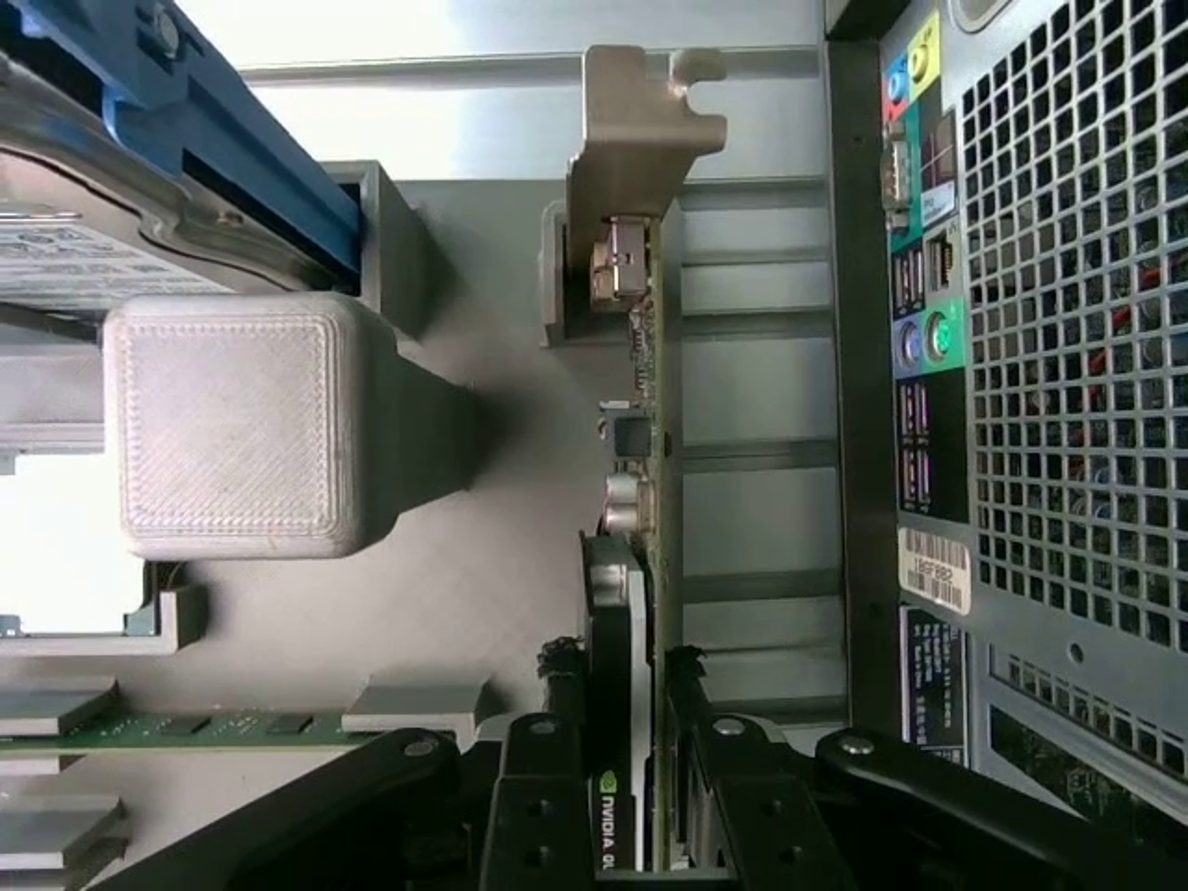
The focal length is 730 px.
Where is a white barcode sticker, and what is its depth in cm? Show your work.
Pixel: (934, 561)
Opposite edges: (934, 535), (934, 602)
Size in the image = 602 - 535 = 67 px
Actual size ≈ 1.8 cm
Depth = focal length × actual size / size in the image = 730 × 1.8 / 67 = 19.6 cm
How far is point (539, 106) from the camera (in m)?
0.22
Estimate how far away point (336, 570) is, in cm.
21.8
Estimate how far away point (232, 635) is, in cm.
21.7
